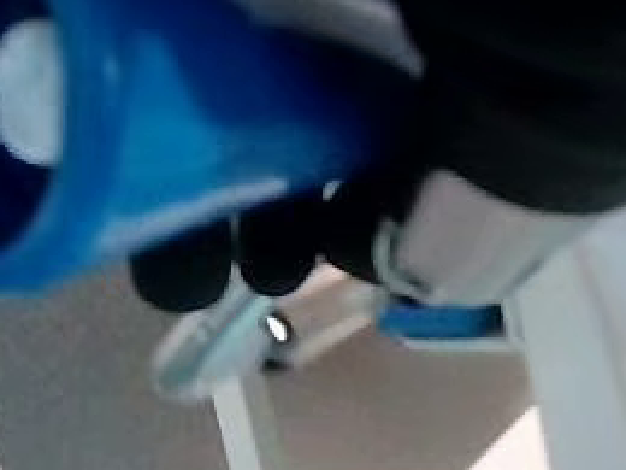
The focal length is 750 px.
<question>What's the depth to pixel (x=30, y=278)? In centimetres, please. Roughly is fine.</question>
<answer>7 cm</answer>
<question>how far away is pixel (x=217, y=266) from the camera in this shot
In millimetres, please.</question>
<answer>125 mm</answer>
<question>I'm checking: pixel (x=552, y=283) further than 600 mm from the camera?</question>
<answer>no</answer>
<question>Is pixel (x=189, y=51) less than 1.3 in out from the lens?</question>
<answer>no</answer>
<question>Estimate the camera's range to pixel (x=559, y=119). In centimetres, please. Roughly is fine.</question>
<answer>8 cm</answer>
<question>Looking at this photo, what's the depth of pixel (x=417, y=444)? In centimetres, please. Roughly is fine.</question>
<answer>103 cm</answer>
